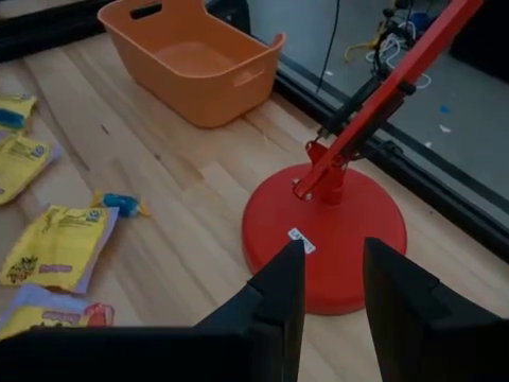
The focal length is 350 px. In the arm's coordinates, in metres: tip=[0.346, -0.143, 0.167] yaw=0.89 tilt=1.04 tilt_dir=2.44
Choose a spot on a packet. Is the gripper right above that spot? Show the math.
Packet: at (52, 256)
Where the gripper would land: (296, 375)
Error right in the picture ≈ -0.200 m
Error up in the picture ≈ 0.080 m
Picture right, in the arm's axes = (cos(yaw), sin(yaw)) = (cos(0.89), sin(0.89)) = (0.629, 0.777)
Picture up, in the arm's axes = (-sin(yaw), cos(yaw)) = (-0.777, 0.629)
Move = error right * picture right + error up * picture up = -0.200 * (0.629, 0.777) + 0.080 * (-0.777, 0.629) = (-0.188, -0.105) m
Target = tip + move = (0.346, -0.143) + (-0.188, -0.105) = (0.158, -0.248) m
Length of the move = sqrt((-0.188)^2 + (-0.105)^2) = 0.215 m
Lined up (within 0.02 m)? 0.215 >= 0.02, so no
